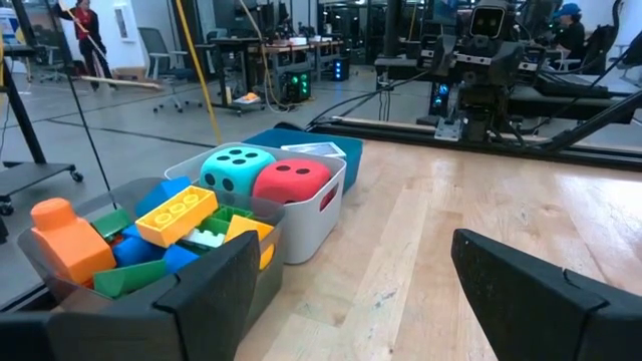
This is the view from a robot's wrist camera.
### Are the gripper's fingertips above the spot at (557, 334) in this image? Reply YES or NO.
YES

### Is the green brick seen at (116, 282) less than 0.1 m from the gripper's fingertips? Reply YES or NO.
NO

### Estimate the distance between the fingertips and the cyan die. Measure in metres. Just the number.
0.316

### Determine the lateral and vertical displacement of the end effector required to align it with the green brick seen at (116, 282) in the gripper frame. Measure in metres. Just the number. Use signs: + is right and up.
[-0.160, -0.091]

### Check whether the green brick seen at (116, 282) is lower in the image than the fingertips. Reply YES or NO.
YES

